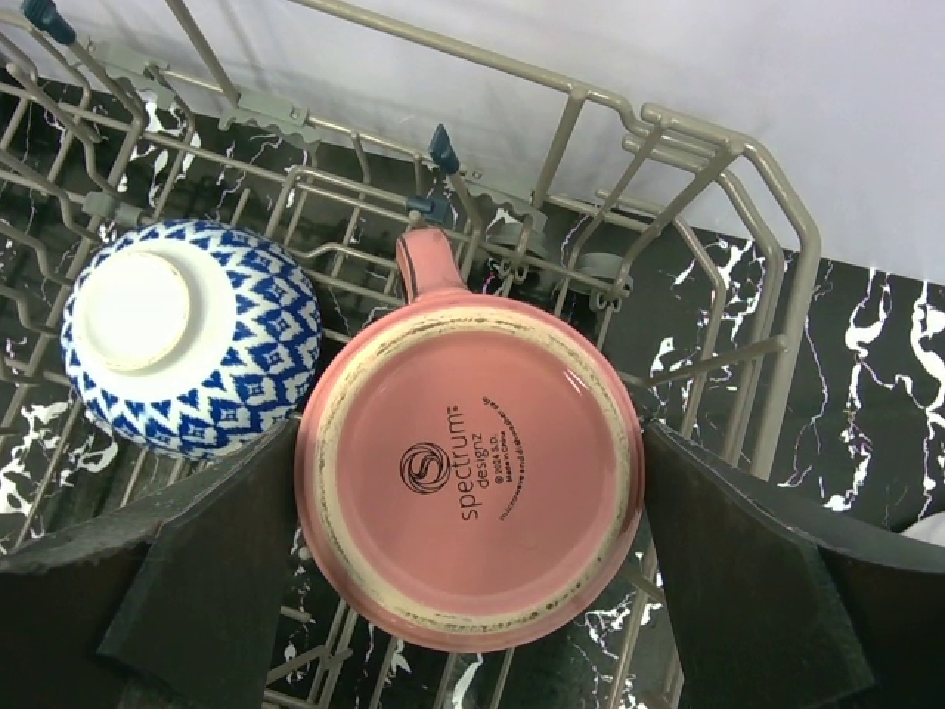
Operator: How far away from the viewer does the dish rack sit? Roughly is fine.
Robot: ~190 millimeters
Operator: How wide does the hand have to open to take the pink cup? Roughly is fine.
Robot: ~84 millimeters
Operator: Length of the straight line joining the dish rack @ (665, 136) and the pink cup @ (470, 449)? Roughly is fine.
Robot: ~125 millimeters
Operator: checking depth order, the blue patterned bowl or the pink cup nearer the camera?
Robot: The pink cup
